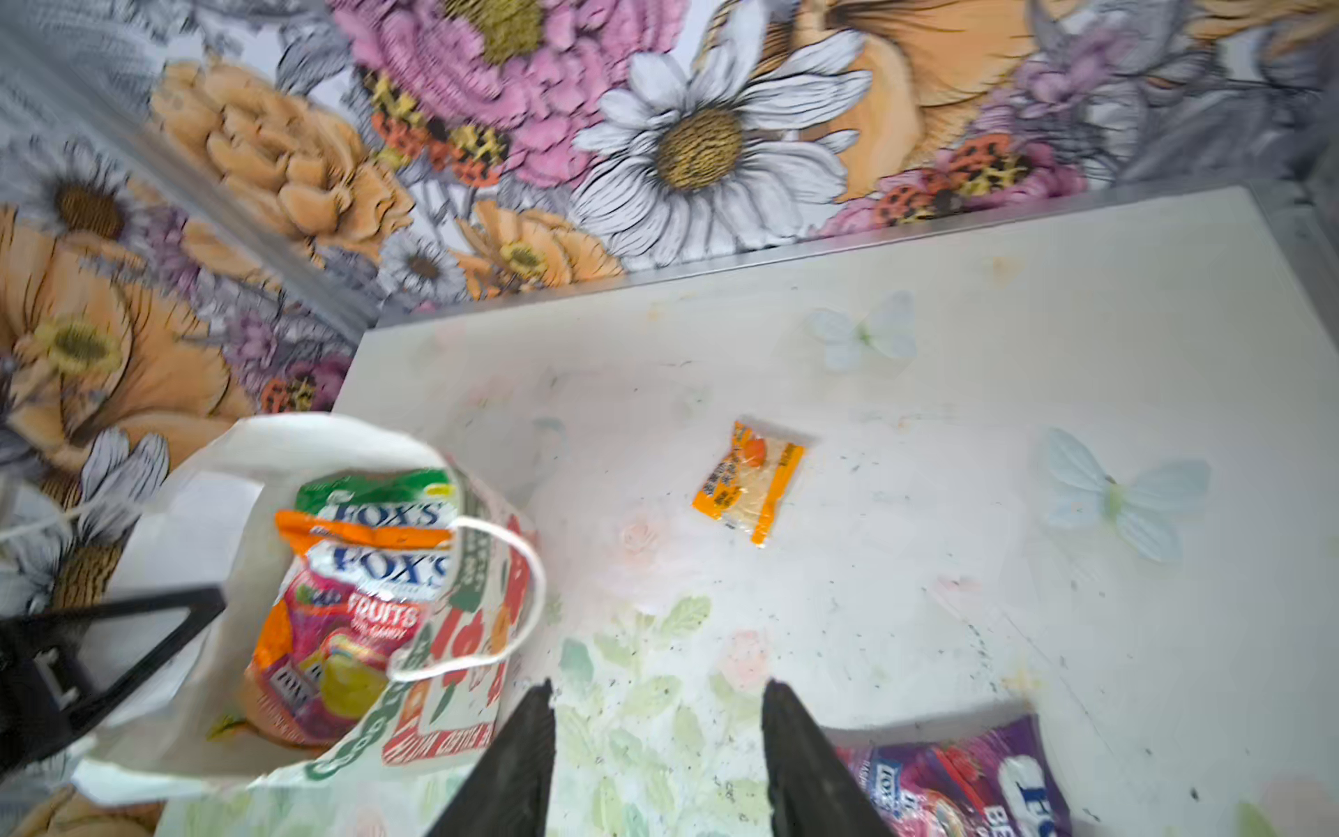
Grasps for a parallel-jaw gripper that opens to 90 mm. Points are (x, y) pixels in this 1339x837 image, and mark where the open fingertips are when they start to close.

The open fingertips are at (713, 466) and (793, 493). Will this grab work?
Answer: Yes

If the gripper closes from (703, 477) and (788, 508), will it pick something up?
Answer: Yes

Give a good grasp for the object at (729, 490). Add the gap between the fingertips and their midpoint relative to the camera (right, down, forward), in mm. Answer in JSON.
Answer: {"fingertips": [[710, 465], [792, 504]], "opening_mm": 89, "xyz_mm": [91, 38, 461]}

